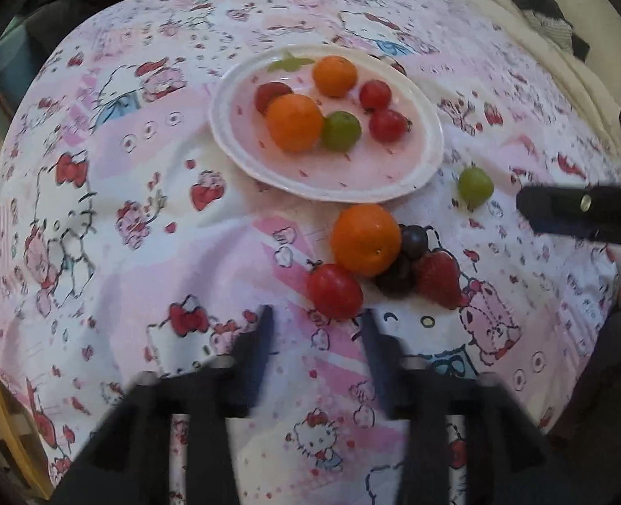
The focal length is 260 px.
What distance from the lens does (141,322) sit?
12.1 cm

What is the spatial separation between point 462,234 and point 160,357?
0.739 feet

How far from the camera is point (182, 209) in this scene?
0.159 m

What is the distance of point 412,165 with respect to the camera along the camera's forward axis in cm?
18.2

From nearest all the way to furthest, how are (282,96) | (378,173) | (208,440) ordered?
(208,440), (282,96), (378,173)

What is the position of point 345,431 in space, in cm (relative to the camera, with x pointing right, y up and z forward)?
(1.7, -9.3, 10.8)

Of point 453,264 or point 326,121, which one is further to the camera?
point 326,121

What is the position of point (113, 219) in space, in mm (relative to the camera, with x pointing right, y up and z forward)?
(-150, 25, 151)

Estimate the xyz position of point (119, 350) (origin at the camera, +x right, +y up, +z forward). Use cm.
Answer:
(-11.5, -5.9, 11.3)

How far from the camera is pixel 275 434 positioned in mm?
116

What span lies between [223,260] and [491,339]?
0.183 meters

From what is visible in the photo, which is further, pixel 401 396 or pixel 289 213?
pixel 289 213

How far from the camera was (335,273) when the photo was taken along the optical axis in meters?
0.140

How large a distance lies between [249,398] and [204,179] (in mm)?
146

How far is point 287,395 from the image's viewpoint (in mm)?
129

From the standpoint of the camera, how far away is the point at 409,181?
0.546ft

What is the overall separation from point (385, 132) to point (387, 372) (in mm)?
183

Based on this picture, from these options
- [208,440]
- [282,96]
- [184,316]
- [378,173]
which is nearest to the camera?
[208,440]

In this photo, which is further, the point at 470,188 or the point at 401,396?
the point at 470,188

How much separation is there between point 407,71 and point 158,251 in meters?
0.289

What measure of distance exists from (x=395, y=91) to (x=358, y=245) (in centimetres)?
18.6

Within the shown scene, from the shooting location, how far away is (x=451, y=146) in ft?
0.641

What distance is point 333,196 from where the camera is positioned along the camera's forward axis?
0.152 meters
